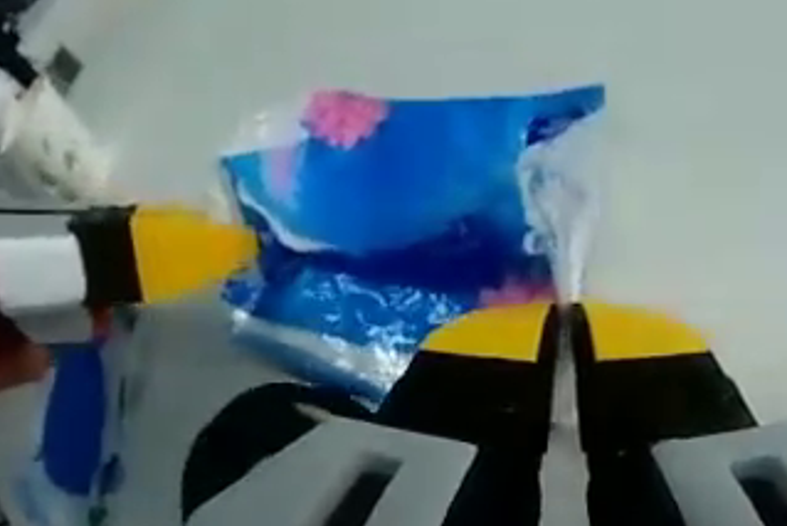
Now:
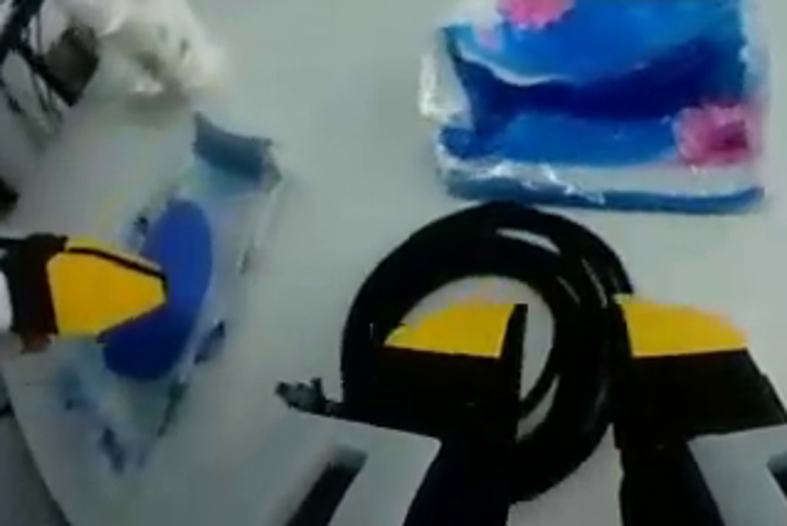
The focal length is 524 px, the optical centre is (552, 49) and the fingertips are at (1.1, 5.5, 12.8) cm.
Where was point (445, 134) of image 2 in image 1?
[229, 287]
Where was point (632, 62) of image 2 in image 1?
[442, 204]
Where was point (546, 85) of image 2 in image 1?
[322, 253]
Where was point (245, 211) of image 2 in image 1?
[118, 348]
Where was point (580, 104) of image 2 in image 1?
[364, 270]
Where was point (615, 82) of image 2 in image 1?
[409, 244]
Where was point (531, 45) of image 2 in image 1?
[321, 187]
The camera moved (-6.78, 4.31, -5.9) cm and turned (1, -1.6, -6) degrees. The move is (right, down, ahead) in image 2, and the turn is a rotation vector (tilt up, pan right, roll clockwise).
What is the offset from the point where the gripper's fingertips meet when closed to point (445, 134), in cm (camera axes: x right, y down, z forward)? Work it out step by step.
Match in image 1: (229, 287)
Lens distortion: too large to triangulate
Depth ~ 20.7 cm
Right of the camera = (x - centre x) * depth / focal length = (445 - 552) * 20.7 / 524 = -4.2 cm
Down from the camera = (y - centre y) * depth / focal length = (134 - 49) * 20.7 / 524 = 3.4 cm
Offset = (right, down, depth) - fingertips = (-4.2, 3.4, 20.7) - (1.1, 5.5, 12.8) = (-5.3, -2.1, 7.9) cm
Is that point where the fingertips would close? no
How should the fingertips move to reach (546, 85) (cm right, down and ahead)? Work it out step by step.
Match in image 1: (322, 253)
Lens distortion: too large to triangulate
Depth ~ 20.4 cm
Right of the camera = (x - centre x) * depth / focal length = (546 - 552) * 20.4 / 524 = -0.2 cm
Down from the camera = (y - centre y) * depth / focal length = (85 - 49) * 20.4 / 524 = 1.4 cm
Offset = (right, down, depth) - fingertips = (-0.2, 1.4, 20.4) - (1.1, 5.5, 12.8) = (-1.3, -4.1, 7.6) cm
Is that point where the fingertips would close? no
